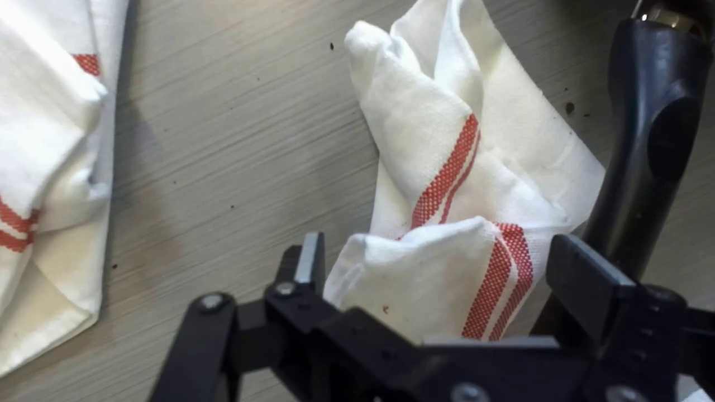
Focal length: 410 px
* **the towel at pixel <469, 173> range from camera:** 189 millimetres
* **lens-to-point <295, 232> distance:** 232 millimetres
* **estimated 3D distance, the towel at pixel <469, 173> to point <371, 369>:** 128 millimetres
